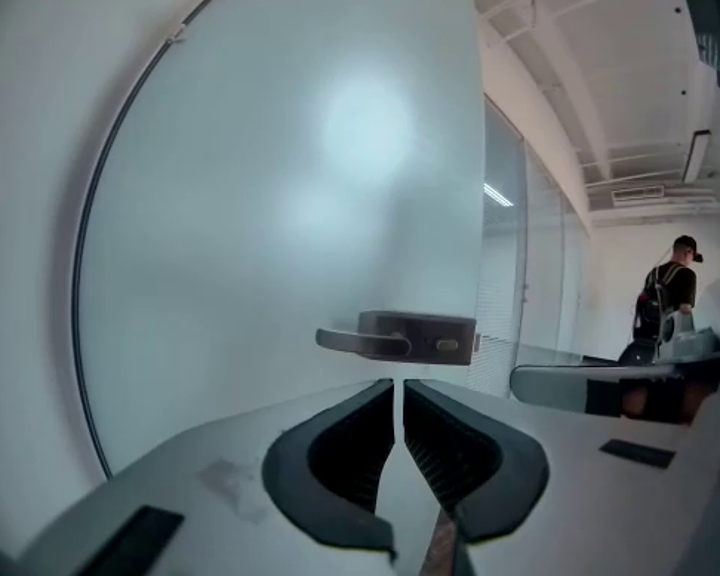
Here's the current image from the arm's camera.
[request] Depth reading at the point at (437, 173)?
[reply] 29.0 centimeters
[request] depth from camera for the point at (452, 307)
[reply] 31.1 centimeters
[request] quick q: the point at (568, 159) farther from cam than the point at (424, 163)?
[reply] yes
[request] Based on this photo, what's the distance between the point at (568, 159) and the point at (500, 273)?
[reply] 267.1 centimeters
[request] For this photo, is the point at (400, 228) or the point at (500, 273) closer to the camera?
[reply] the point at (400, 228)
[request] How far away does the point at (568, 250) sit from the point where this was shot?
[reply] 187.9 centimeters
[request] How long would a straight line from the point at (568, 250) to the point at (452, 307) be?
[reply] 275.9 centimeters
